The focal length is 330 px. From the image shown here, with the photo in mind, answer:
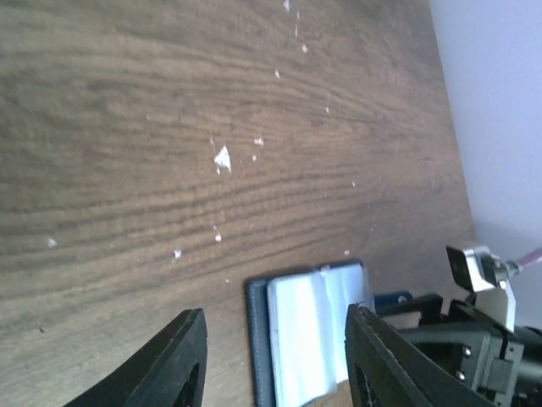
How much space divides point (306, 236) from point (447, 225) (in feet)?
1.244

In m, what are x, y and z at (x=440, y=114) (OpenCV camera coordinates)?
(0.320, -0.176, 0.633)

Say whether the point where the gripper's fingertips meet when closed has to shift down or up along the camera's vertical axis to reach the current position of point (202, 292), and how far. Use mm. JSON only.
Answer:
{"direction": "down", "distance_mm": 22}

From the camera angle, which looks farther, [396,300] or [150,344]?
[396,300]

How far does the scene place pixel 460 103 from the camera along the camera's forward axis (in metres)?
0.709

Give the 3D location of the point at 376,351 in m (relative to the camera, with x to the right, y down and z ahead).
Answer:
(0.021, 0.029, 0.067)

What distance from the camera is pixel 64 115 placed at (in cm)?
17.4

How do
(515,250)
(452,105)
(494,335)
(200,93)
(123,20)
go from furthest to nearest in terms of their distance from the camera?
1. (452,105)
2. (515,250)
3. (494,335)
4. (200,93)
5. (123,20)

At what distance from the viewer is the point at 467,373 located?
0.263m

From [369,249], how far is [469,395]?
13.08 inches

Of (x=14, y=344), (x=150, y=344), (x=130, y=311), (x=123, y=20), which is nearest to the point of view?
(x=150, y=344)

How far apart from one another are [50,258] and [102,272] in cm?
2.5

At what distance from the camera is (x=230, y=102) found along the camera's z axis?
10.17 inches

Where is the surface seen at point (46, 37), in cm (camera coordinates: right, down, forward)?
(-12.0, -8.9, 17.3)

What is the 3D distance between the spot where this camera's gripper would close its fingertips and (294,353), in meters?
0.177

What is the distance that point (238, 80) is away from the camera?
0.268 meters

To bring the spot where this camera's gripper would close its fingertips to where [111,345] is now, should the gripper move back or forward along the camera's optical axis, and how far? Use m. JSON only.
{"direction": "forward", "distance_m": 0.079}

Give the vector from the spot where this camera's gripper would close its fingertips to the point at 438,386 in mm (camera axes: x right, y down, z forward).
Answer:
(26, -6, -42)

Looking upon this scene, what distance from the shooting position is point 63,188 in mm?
169

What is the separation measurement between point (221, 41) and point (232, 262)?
0.564ft

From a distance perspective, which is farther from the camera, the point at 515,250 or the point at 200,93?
the point at 515,250

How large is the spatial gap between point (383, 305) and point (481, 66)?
59.2 cm

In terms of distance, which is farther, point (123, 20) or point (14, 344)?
point (123, 20)

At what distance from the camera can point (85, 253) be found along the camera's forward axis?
0.564 ft

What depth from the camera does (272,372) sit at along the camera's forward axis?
0.241 meters

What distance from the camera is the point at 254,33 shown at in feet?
0.951

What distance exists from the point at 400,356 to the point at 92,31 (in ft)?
0.735
